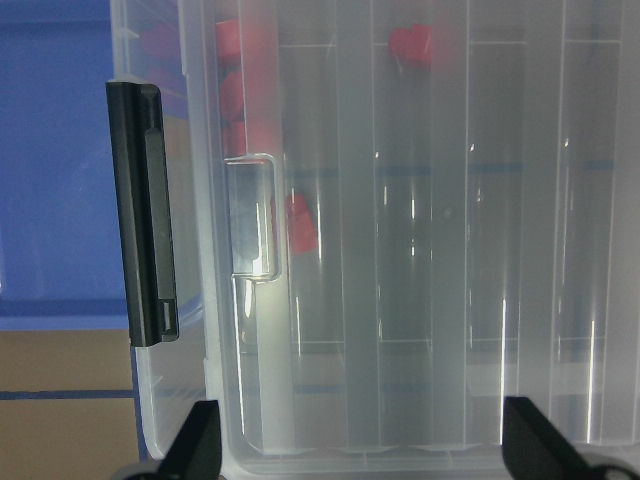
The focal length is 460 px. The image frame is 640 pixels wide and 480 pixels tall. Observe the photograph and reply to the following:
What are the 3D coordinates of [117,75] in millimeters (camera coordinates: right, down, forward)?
(-131, -106, 296)

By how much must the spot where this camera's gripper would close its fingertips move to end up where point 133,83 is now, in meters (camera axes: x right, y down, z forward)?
(-0.132, -0.158, 0.133)

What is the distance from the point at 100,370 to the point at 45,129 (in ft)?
0.848

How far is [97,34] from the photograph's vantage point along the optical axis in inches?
17.71

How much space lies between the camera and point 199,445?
12.2cm

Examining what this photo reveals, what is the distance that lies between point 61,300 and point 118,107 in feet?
0.952

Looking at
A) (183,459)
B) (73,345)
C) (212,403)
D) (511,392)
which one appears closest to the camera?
(183,459)

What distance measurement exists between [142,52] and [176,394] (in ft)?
0.845

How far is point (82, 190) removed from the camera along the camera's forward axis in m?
0.472

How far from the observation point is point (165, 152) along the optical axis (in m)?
0.311

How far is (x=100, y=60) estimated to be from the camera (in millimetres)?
453

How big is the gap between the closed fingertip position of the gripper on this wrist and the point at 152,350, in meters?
0.210

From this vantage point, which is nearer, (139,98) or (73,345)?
(139,98)

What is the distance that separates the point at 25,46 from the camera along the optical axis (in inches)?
17.80

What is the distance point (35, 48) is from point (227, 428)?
0.428m

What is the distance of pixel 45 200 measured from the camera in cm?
47.4

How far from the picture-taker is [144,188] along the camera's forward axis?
0.302 meters

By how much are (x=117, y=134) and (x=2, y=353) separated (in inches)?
14.17

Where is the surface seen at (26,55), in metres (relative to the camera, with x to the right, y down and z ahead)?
(-0.291, -0.183, 0.453)

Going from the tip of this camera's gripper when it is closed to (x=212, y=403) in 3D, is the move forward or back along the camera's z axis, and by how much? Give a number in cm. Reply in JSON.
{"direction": "back", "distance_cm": 2.2}

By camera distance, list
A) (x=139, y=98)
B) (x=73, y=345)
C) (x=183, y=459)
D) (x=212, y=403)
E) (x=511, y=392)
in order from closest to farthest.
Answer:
(x=183, y=459) < (x=212, y=403) < (x=139, y=98) < (x=511, y=392) < (x=73, y=345)

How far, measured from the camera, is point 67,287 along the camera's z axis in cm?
48.8

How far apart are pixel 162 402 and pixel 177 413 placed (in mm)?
34

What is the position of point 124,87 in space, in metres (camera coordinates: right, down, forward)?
(-0.123, -0.096, 0.288)

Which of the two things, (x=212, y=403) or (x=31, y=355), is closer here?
(x=212, y=403)

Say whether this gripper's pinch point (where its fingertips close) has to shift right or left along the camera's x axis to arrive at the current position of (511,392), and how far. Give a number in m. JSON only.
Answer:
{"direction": "right", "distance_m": 0.156}
